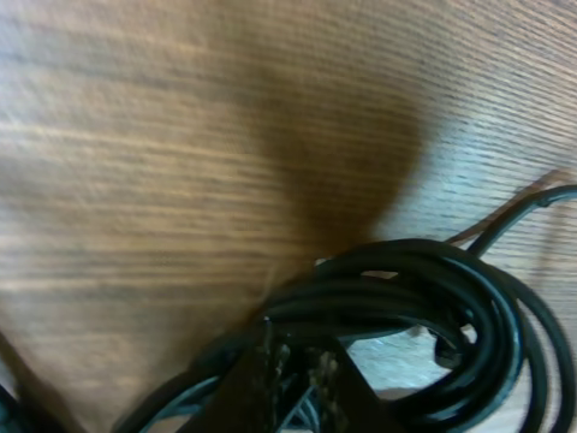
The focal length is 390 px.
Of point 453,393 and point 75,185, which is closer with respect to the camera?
point 75,185

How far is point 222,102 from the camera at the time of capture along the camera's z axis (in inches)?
3.85

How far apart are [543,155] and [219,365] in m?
0.140

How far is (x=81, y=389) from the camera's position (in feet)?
0.365

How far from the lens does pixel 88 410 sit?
0.376 ft

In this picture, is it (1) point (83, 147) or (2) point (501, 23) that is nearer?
(1) point (83, 147)

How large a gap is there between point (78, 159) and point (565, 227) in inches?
7.44

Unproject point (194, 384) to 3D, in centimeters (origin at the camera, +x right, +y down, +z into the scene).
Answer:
(-2.7, 4.9, 11.5)

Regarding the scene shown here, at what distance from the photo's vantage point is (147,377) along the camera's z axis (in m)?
0.118

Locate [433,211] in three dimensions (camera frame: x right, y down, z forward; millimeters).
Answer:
(51, -2, 136)

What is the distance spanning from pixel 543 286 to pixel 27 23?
211 mm

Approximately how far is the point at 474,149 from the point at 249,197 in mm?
81

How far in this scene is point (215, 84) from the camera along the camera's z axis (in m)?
0.096

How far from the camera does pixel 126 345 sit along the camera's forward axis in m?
0.112

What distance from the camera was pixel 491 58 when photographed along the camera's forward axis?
12.2 cm

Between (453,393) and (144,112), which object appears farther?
(453,393)

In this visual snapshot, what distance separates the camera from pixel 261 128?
103mm

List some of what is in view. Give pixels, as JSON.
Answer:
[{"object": "coiled cables", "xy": [482, 325]}]
